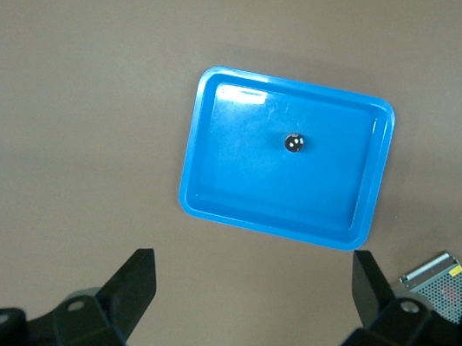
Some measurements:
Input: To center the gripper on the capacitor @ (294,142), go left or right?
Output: right
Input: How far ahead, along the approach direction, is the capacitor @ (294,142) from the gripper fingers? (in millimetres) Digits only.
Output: 386
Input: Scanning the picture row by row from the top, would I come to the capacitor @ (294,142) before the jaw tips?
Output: yes
